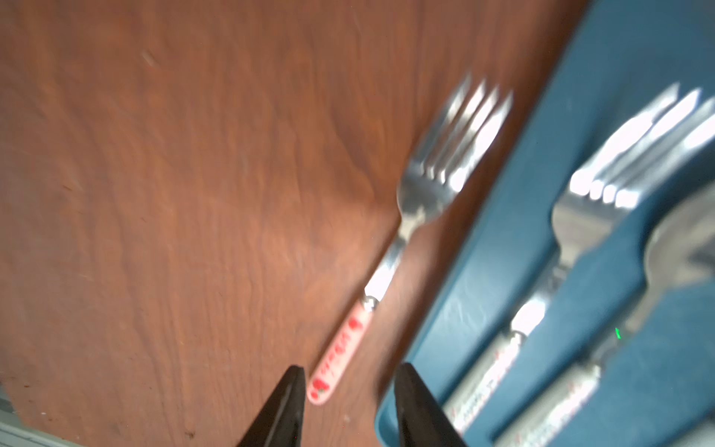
jaw tip to the tray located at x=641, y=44 distance (centimeters): 13.8
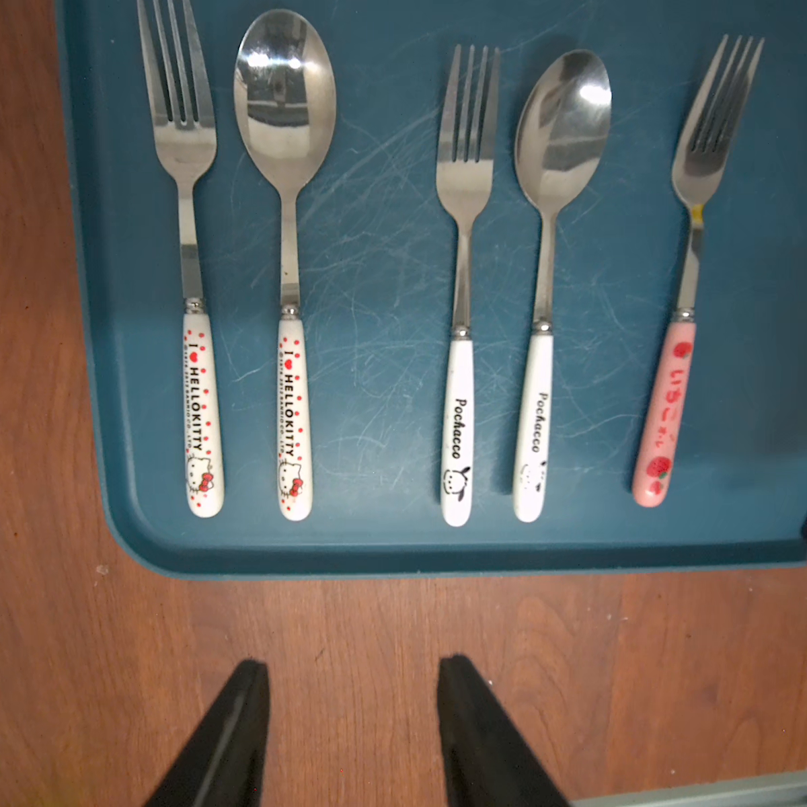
jaw tip to the spoon located at x=562, y=132 distance (centimeters): 18.6
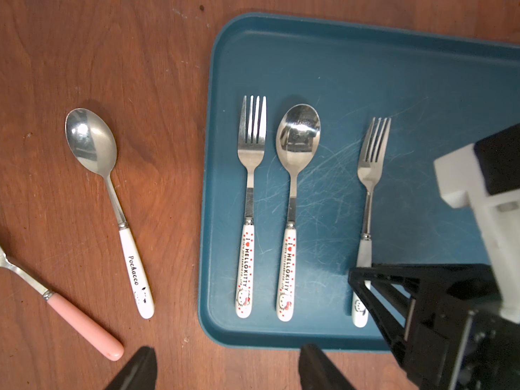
jaw tip to the matching steel fork located at x=252, y=125 distance (centimeters): 16.3
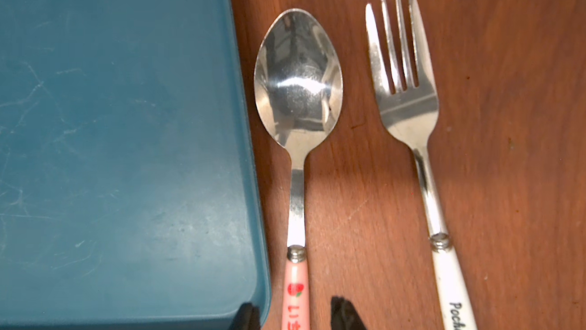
jaw tip to the fork distance (centimeters): 8.3
